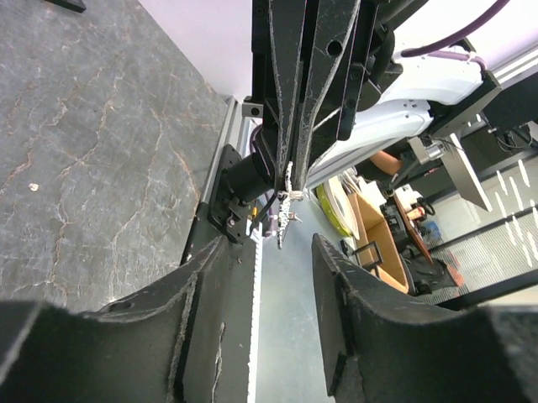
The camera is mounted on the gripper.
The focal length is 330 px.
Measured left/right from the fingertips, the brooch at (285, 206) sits 7 millimetres right.
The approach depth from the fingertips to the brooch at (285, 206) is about 14 millimetres.
